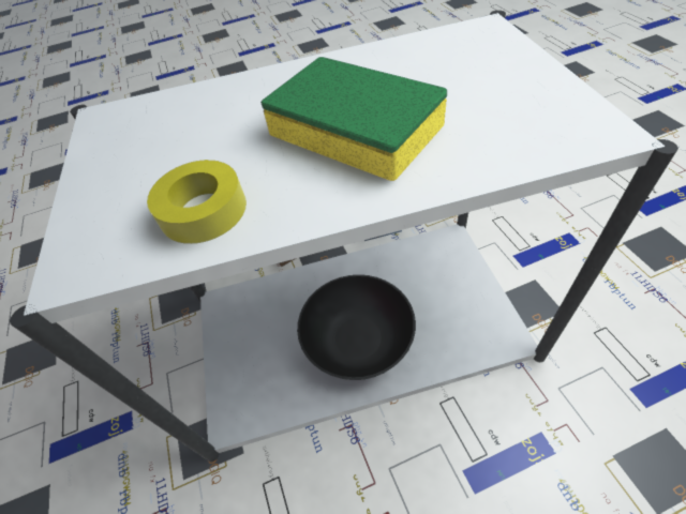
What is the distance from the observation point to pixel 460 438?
469mm

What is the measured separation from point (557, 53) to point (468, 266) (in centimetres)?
66.2

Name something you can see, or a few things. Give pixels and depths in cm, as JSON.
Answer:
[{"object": "bowl", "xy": [356, 327], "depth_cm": 54.9}, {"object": "sponge", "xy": [357, 115], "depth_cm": 27.8}]

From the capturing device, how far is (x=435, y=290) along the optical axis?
0.576 meters

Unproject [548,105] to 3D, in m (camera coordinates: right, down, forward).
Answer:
(0.152, -0.112, 0.312)

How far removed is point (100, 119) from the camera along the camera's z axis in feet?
1.199

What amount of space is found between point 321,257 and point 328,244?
390 mm

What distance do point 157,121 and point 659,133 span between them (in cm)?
82.4

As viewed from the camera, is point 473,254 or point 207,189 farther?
point 473,254

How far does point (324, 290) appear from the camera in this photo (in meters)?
0.549

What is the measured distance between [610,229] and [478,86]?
15.3 centimetres

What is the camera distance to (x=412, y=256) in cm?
61.7

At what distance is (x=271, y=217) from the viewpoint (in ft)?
0.882

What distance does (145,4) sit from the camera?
1396mm

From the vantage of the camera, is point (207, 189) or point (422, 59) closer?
point (207, 189)

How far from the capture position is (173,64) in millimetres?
1105

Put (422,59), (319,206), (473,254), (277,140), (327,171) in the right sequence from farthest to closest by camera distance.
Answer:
(473,254) → (422,59) → (277,140) → (327,171) → (319,206)

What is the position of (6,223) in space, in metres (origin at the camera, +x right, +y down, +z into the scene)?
(-0.619, -0.062, 0.777)
